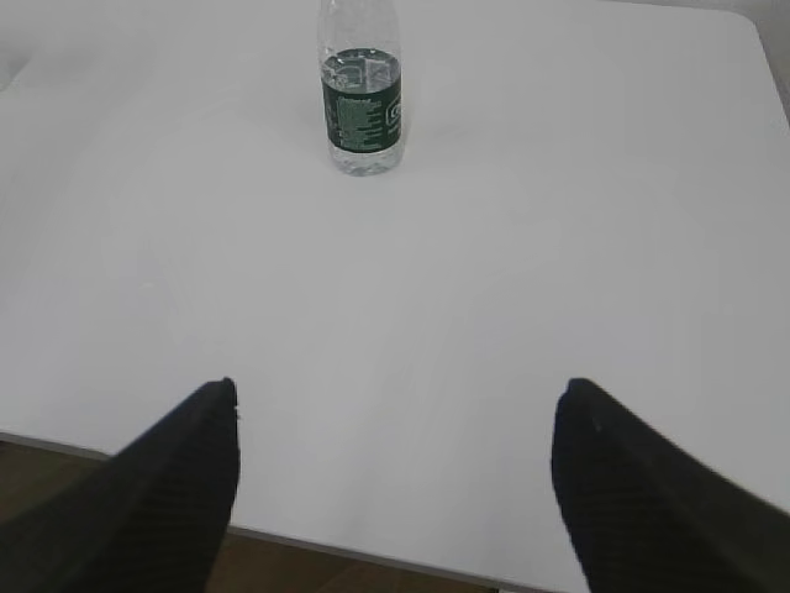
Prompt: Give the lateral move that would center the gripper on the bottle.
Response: 0.014 meters left.

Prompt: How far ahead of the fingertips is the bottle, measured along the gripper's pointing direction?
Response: 0.344 meters.

